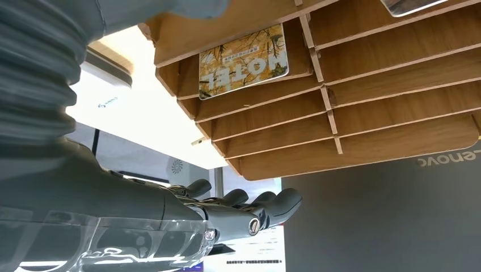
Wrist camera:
Operator: How far does the room key at (244, 60) lie from the point of view of this shot?
Robot: 0.139m
Operator: The room key at (244, 60) — real length?
Robot: 0.055m
